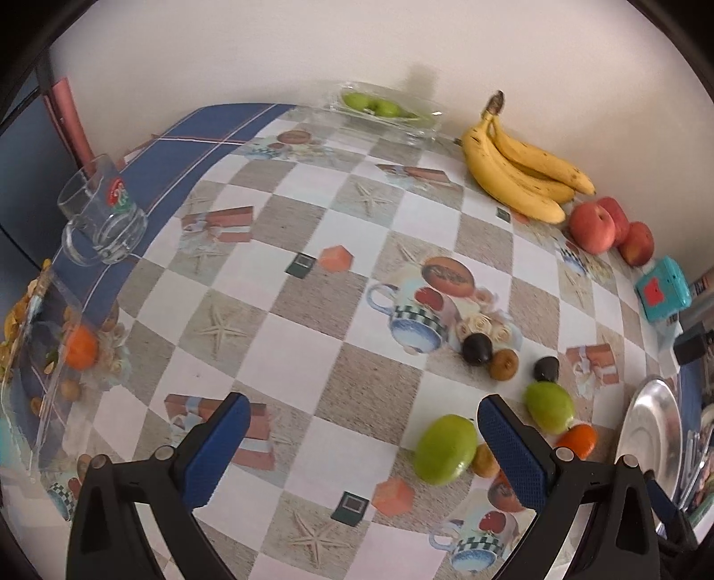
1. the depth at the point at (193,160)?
About 306 millimetres
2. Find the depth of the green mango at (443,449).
About 150 millimetres
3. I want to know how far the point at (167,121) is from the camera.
About 440 millimetres
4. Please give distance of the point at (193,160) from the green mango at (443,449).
About 463 millimetres
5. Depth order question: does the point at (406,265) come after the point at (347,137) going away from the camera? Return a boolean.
False
